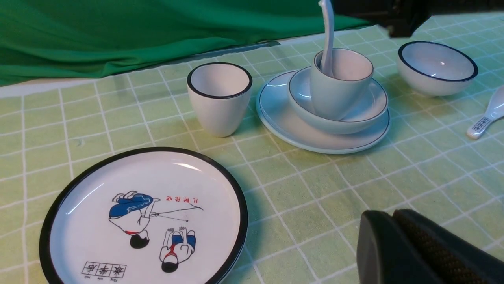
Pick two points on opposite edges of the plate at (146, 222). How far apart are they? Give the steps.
Actual span ≈ 18.9 cm
Edges: (47, 215), (247, 215)
Span in the image = 247 − 47 = 200 px
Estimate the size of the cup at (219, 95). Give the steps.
Actual span ≈ 9.2 cm
Edges: (219, 62), (219, 137)
Span in the image = 137 − 62 = 75 px
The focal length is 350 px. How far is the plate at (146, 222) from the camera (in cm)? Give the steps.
Depth = focal length × actual span ÷ span in the image = 350 × 18.9 ÷ 200 = 33.1 cm
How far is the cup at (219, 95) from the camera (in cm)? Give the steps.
Depth = focal length × actual span ÷ span in the image = 350 × 9.2 ÷ 75 = 42.9 cm
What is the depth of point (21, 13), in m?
0.465
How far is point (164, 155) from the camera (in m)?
0.402
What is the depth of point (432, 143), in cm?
47.2
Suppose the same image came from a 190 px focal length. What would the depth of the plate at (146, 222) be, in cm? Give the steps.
Depth = focal length × actual span ÷ span in the image = 190 × 18.9 ÷ 200 = 18.0 cm
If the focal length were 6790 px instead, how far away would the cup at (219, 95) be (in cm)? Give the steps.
Depth = focal length × actual span ÷ span in the image = 6790 × 9.2 ÷ 75 = 832.9 cm
